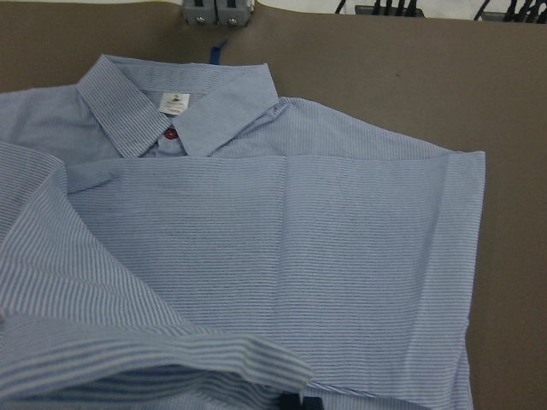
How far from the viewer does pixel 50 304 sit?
20.1 centimetres

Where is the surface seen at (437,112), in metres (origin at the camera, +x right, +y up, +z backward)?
(0.157, 0.092, -0.383)

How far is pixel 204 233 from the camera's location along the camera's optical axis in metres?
0.330

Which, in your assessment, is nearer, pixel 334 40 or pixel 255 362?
pixel 255 362

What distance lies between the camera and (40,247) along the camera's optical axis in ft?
0.794

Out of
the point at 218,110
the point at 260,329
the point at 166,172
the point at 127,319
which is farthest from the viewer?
the point at 218,110

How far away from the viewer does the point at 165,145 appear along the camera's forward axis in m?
0.363

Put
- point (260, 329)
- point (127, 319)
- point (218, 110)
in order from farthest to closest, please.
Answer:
point (218, 110), point (260, 329), point (127, 319)

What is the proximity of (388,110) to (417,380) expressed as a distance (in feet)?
0.783

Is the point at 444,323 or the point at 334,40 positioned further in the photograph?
the point at 334,40

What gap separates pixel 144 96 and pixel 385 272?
0.274 metres

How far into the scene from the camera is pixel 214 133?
367 mm

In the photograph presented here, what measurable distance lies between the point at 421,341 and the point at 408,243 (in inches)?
3.06

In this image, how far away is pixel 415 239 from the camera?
33.1cm

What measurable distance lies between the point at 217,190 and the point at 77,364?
0.691 ft

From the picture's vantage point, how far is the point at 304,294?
31.2cm

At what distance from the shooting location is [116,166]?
0.353m

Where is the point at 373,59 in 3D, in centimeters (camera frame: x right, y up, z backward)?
(10.2, 15.1, -40.6)

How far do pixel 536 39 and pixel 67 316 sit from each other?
1.634 ft

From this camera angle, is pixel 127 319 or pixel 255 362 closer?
pixel 255 362

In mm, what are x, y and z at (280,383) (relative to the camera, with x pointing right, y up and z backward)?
(3, -73, -165)

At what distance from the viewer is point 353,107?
15.12 inches

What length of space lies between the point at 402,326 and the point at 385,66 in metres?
0.255
